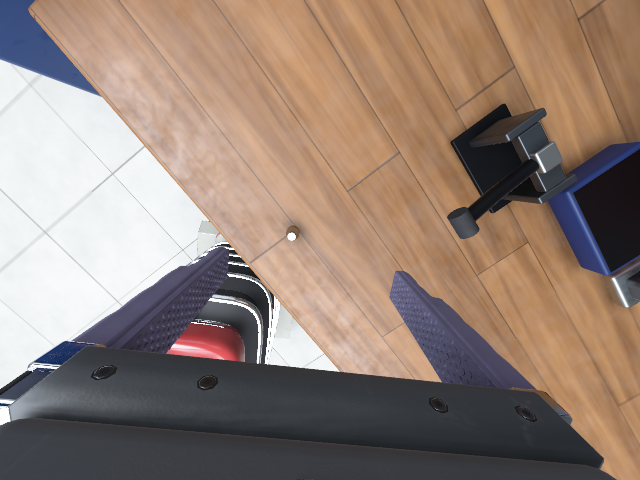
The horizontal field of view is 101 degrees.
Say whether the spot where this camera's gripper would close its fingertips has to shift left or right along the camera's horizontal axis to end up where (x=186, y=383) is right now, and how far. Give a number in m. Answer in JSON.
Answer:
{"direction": "left", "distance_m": 0.026}

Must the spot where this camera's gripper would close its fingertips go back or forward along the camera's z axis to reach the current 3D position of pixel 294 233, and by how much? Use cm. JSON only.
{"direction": "forward", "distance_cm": 31.2}

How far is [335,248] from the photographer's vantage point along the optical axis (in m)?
0.573

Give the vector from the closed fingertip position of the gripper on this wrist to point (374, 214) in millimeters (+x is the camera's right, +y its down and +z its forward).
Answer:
(122, -81, 351)

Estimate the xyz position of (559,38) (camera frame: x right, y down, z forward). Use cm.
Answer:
(44.5, -37.5, 48.9)

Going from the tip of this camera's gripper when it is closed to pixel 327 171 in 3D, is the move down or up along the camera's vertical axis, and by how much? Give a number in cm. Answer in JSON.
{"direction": "up", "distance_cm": 16.5}

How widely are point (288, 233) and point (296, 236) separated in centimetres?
1.8

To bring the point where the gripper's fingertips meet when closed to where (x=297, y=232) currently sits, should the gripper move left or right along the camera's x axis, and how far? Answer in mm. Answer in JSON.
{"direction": "left", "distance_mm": 40}

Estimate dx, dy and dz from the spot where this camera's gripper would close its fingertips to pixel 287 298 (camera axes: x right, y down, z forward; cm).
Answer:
(-6.8, 10.6, 39.1)

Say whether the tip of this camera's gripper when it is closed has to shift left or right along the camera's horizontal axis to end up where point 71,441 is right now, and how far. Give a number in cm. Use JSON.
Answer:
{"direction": "left", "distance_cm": 3.8}

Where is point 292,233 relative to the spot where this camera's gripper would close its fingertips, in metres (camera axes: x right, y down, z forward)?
(-0.048, -0.039, 0.309)

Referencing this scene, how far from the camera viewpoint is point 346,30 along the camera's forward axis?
0.474 m

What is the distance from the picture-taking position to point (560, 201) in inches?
20.71

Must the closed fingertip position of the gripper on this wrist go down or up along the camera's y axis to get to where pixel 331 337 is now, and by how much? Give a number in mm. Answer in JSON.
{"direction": "down", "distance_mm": 206}

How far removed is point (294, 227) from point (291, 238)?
3.2 cm

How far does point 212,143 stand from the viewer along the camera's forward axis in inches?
20.19

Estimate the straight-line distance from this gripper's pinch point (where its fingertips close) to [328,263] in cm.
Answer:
37.6

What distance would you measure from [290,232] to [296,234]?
18 mm

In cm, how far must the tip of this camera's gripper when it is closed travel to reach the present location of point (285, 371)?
13.6

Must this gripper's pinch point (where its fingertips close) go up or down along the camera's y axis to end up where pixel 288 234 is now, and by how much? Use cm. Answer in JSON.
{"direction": "up", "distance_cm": 3.7}
